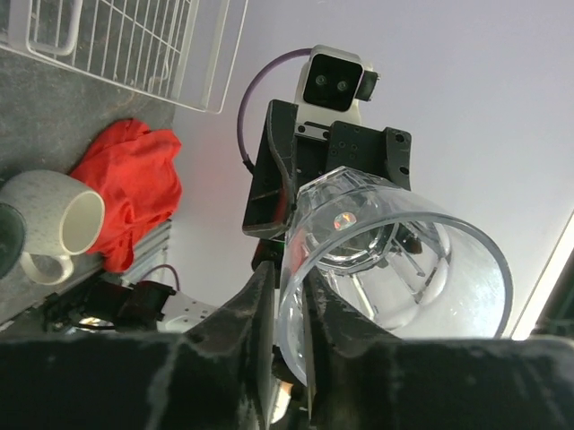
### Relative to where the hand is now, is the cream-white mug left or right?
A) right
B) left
B)

